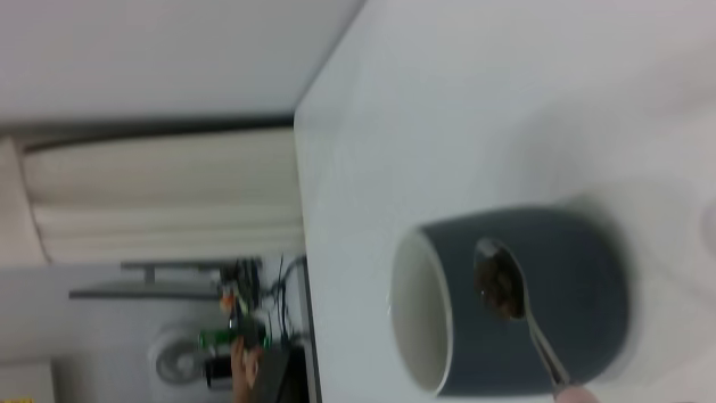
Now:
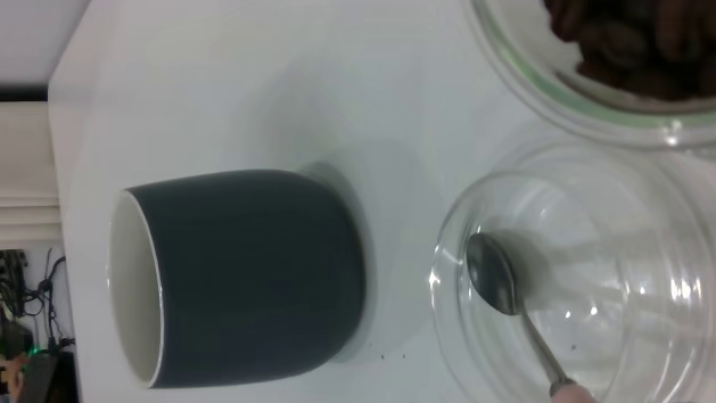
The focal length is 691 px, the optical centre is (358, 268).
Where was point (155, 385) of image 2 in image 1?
[439, 395]
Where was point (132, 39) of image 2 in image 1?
[381, 75]
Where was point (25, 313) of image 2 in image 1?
[260, 308]
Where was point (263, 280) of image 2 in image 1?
[535, 308]
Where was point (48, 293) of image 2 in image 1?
[281, 293]
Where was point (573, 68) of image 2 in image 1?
out of view
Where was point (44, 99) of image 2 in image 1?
[291, 125]
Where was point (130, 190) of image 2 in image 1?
[418, 229]
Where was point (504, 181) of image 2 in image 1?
out of view
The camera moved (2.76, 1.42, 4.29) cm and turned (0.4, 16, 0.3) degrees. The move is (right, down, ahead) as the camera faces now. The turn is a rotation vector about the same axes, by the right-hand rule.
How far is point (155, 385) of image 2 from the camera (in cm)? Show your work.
Same point in image 1: (439, 395)
Lens distortion: small
With the camera's turn undone = (439, 395) rotated by (-0.4, -16, -0.3) degrees = (245, 401)
Disparity in x = 245 − 155 = 90 px
Pixels from centre = 245 − 358 = -113 px
Depth = (focal length × move right − pixels from centre × move ahead) / disparity = (691 × 2.76 − (-113) × 4.29) / 90 = (1907.16 − (-484.77)) / 90 = 2391.93 / 90 = 26.6 cm
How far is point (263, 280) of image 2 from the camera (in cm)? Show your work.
Same point in image 1: (535, 308)
Lens distortion: small
With the camera's turn undone = (535, 308) rotated by (-0.4, -16, -0.3) degrees = (339, 311)
Disparity in x = 339 − 263 = 76 px
Pixels from centre = 339 − 358 = -19 px
Depth = (focal length × move right − pixels from centre × move ahead) / disparity = (691 × 2.76 − (-19) × 4.29) / 76 = (1907.16 − (-81.51)) / 76 = 1988.67 / 76 = 26.2 cm
